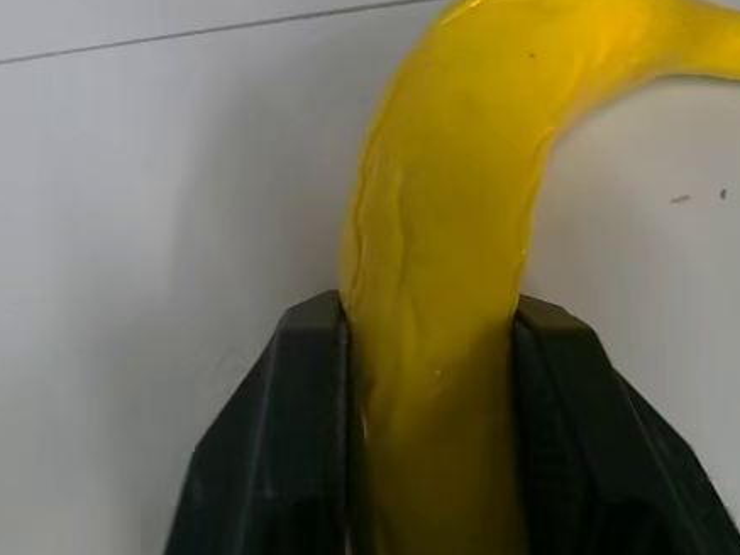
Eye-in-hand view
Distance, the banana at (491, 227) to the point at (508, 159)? 1 cm
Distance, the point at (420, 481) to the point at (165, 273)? 6 cm
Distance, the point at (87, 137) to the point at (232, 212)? 4 cm
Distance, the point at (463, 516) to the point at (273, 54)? 10 cm
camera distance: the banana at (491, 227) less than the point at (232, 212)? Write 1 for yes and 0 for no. 1
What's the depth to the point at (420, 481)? 7 cm
